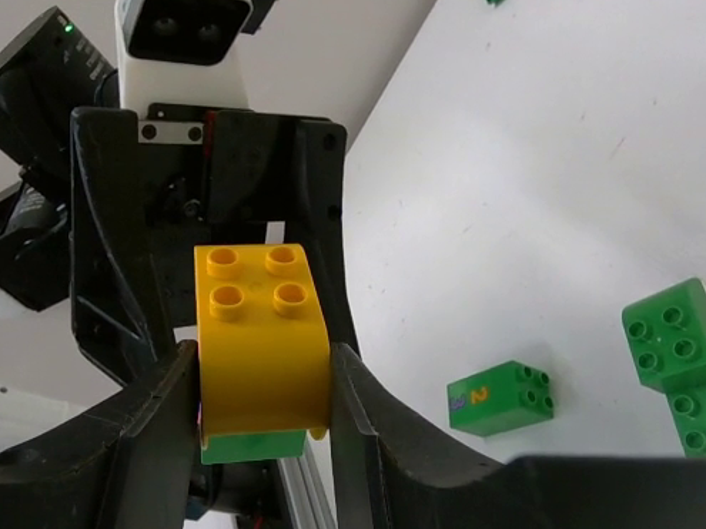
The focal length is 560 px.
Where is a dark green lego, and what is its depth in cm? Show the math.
Position in the image: (678, 337)
Endpoints: (664, 292), (694, 385)
Apparent size = sqrt((694 - 664)^2 + (385 - 292)^2) = 98 px
Actual size ≈ 4.3 cm
Distance from the camera = focal length * actual size / apparent size = 560 * 4.3 / 98 = 24.6 cm
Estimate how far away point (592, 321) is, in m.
0.342
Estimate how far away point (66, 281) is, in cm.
32.9
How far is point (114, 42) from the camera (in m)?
0.627
